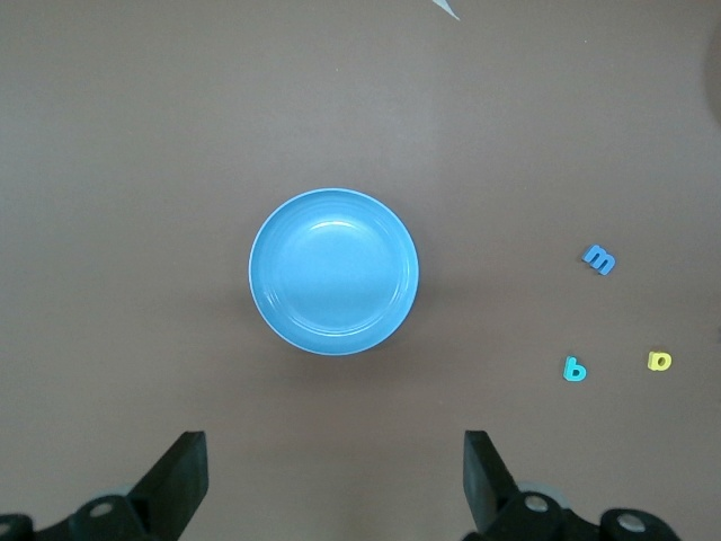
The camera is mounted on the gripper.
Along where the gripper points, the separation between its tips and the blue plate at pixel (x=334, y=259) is 36.8 centimetres.
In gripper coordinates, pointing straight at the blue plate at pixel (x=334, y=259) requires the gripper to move up.
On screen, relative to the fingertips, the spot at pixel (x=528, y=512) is lower.
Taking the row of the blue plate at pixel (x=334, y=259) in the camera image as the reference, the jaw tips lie below it.
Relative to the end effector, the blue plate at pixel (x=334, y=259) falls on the left.
